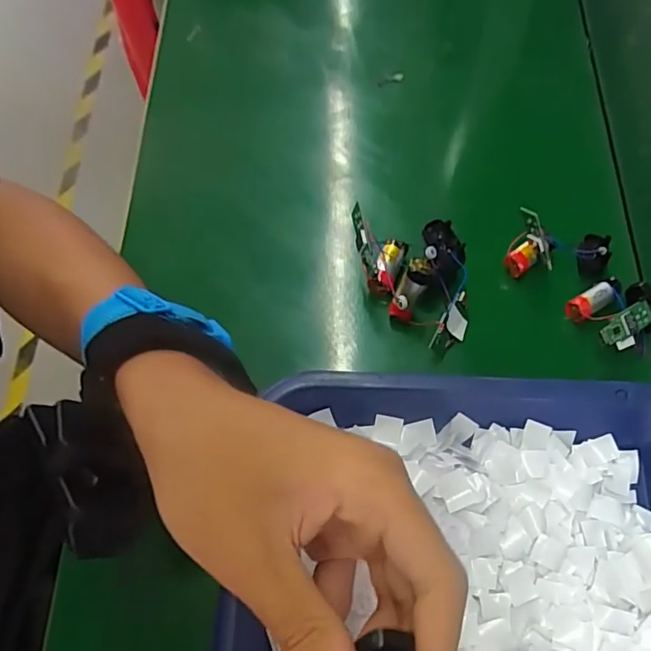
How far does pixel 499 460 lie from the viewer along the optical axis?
0.27m

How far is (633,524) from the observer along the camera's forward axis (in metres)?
0.25

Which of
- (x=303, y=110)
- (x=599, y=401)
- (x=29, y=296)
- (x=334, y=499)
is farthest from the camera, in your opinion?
(x=303, y=110)

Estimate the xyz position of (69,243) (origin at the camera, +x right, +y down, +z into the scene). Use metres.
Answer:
(-0.121, -0.035, 0.312)

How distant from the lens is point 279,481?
0.16 m

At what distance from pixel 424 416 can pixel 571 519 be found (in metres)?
0.10

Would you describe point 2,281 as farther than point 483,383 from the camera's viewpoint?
Yes

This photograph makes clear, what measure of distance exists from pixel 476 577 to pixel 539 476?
0.06 meters

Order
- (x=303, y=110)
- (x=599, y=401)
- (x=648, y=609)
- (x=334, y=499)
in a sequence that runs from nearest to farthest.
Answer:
1. (x=334, y=499)
2. (x=648, y=609)
3. (x=599, y=401)
4. (x=303, y=110)

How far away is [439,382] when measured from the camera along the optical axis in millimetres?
281

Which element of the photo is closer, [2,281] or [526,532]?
[526,532]

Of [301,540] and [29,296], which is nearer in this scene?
[301,540]

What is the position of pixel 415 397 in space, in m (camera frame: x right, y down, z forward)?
(0.049, 0.040, 0.285)

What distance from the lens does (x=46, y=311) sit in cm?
30.9

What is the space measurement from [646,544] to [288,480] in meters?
0.20

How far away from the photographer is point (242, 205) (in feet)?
1.31

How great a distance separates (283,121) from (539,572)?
0.35m

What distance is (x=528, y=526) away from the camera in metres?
0.25

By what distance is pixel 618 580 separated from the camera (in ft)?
0.75

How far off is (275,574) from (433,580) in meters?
0.05

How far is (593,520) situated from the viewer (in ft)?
0.82

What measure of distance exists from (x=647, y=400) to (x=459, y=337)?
11.6 cm

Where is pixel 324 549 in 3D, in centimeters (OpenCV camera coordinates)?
(0.0, 8.4, 19.2)
